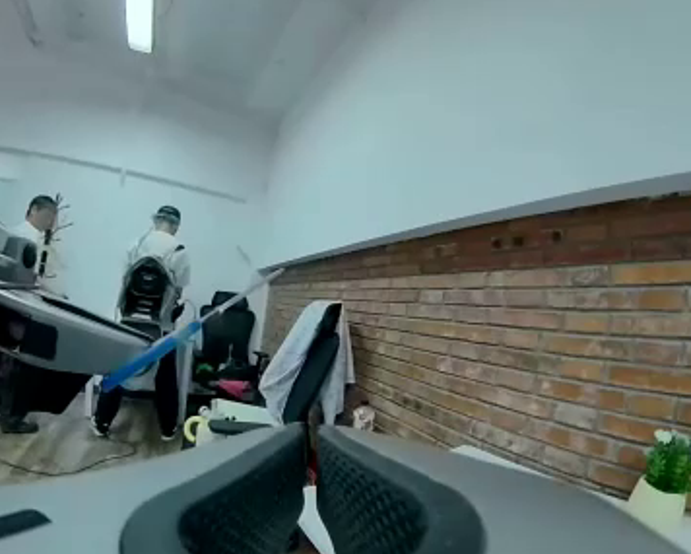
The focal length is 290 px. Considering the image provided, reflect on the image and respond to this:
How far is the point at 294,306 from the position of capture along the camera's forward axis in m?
2.339

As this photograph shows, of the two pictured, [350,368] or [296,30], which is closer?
[350,368]

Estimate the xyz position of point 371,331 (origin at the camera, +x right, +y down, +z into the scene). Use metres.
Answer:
(0.132, 0.268, 1.442)

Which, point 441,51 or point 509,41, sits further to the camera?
point 441,51

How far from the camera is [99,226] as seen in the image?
7.539 feet

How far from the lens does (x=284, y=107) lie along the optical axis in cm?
313.7

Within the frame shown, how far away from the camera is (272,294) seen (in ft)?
9.341

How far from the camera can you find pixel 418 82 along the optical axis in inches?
46.97

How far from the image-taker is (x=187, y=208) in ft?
9.267

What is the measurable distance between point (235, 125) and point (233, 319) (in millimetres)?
2346

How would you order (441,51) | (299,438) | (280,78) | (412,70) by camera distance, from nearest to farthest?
(299,438), (441,51), (412,70), (280,78)

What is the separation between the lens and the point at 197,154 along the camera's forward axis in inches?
114.02

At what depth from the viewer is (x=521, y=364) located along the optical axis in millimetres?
801

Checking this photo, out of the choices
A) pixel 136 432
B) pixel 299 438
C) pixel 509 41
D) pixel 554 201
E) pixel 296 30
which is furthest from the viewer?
pixel 296 30

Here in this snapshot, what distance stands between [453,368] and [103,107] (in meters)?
3.867

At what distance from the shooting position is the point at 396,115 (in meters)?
1.303

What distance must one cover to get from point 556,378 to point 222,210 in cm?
320.3

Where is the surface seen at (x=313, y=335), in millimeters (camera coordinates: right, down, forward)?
(-152, 282, 1393)

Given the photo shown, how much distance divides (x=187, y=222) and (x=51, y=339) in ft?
10.375

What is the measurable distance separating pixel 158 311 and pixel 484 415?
1.963m

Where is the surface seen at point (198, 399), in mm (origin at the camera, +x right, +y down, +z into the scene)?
(-1226, 1054, 2194)

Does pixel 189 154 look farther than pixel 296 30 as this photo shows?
Yes

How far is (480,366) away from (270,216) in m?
2.497
